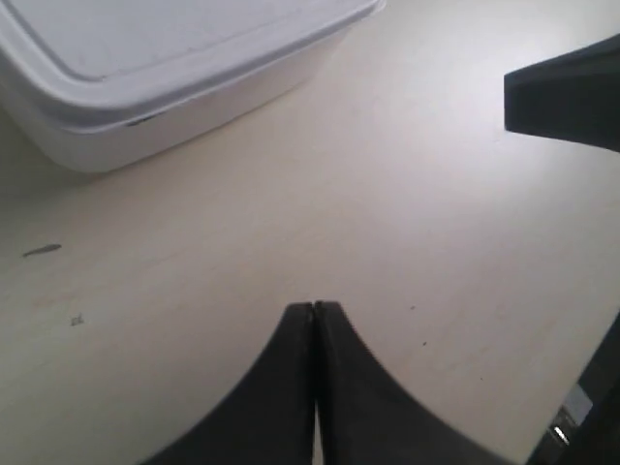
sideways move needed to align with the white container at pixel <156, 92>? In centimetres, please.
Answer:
left 5.2 cm
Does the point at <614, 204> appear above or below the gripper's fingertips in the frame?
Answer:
above
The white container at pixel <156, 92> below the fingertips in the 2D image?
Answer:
no
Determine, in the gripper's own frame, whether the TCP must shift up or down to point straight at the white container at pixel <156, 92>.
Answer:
up
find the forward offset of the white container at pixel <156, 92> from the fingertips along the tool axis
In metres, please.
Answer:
around 0.063 m
